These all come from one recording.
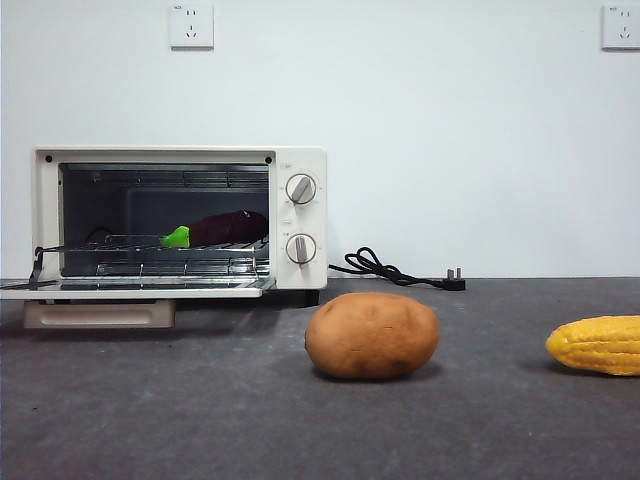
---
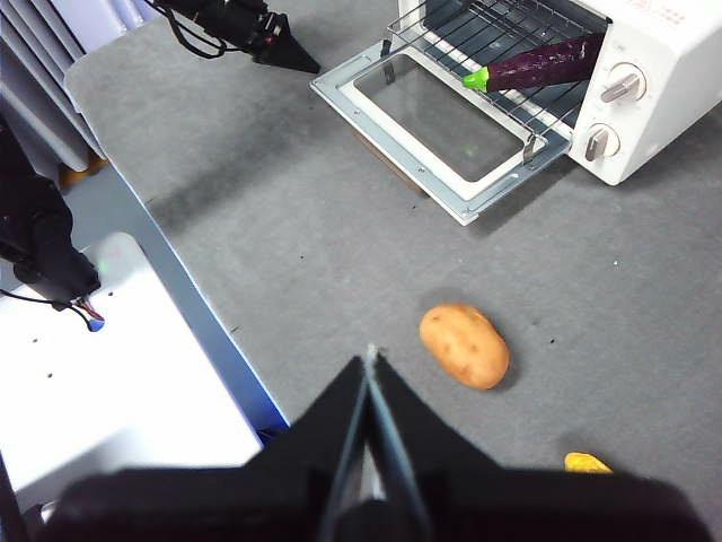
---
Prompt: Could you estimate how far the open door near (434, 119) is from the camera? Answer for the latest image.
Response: 66.2 centimeters, roughly.

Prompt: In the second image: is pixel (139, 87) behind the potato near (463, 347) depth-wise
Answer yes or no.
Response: Yes.

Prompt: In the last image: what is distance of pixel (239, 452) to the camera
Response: That's 48.0 centimeters.

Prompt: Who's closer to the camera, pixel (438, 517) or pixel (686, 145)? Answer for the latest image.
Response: I'd say pixel (438, 517).

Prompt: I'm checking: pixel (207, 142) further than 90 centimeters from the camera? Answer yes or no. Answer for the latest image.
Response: No.

